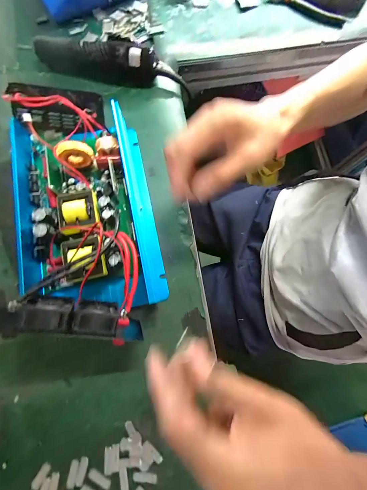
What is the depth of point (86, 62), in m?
0.32
